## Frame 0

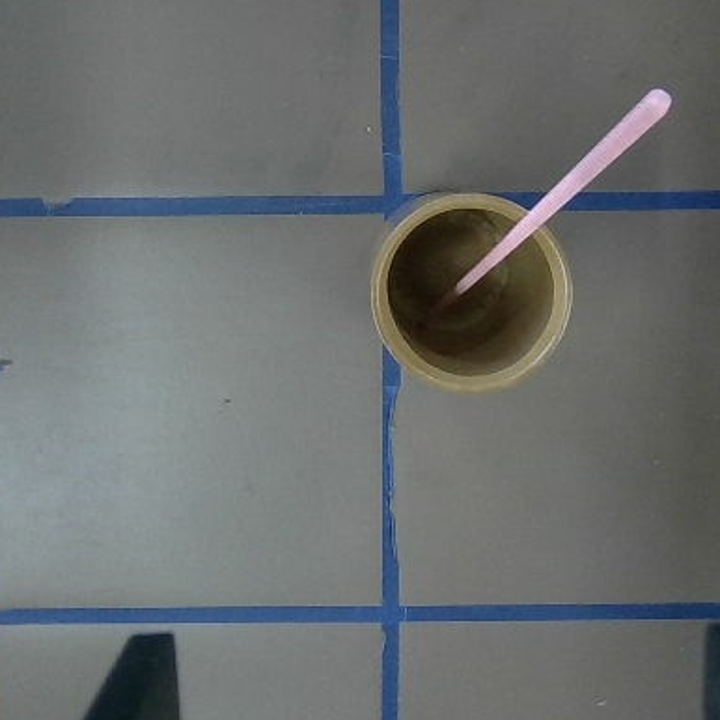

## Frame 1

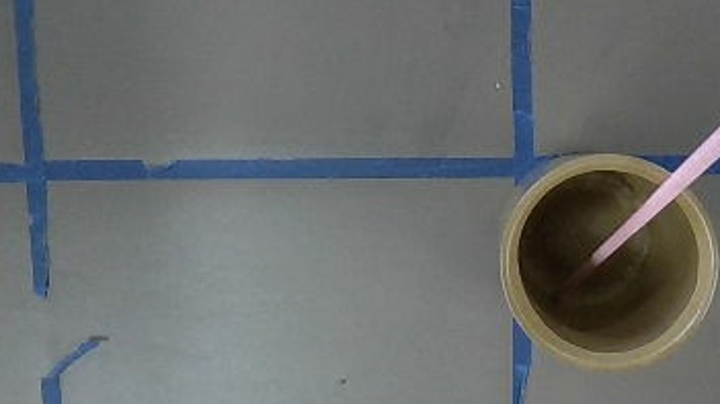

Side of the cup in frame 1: right.
